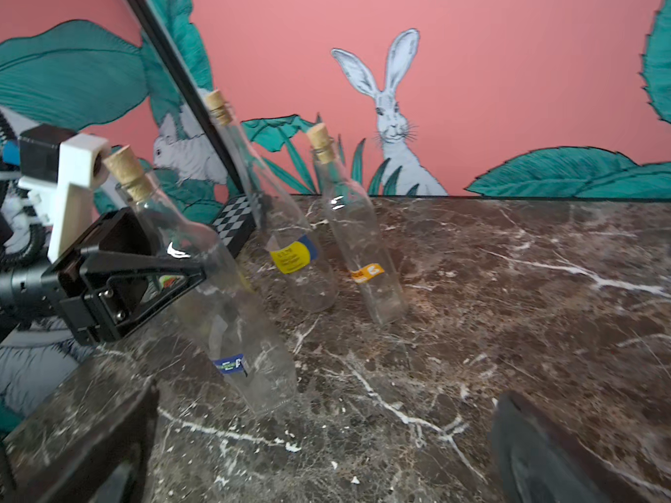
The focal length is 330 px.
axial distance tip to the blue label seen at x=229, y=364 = 158 mm.
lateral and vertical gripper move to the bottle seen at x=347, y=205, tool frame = Right 26 mm, then down 65 mm.
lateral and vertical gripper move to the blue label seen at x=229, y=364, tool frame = Left 89 mm, then down 168 mm.
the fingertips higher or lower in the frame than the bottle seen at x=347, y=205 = Lower.
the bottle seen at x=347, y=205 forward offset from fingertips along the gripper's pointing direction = 271 mm.
